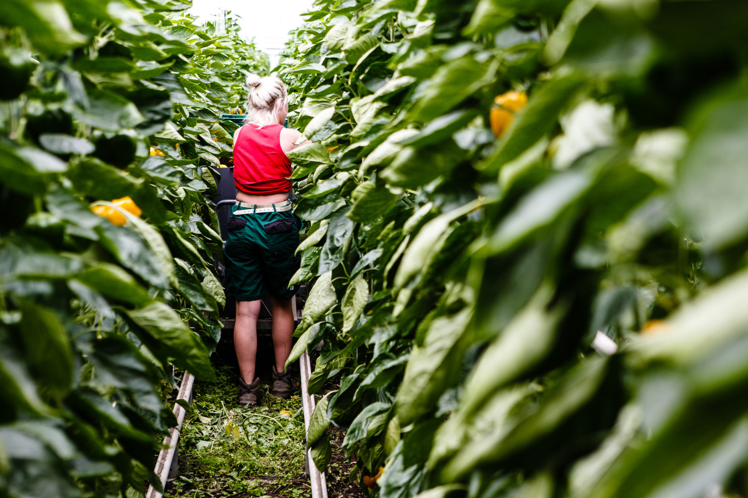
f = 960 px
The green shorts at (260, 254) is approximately 1.4 feet in width.
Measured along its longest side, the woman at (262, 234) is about 5.0 feet.
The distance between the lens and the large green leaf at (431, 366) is 5.6 feet.
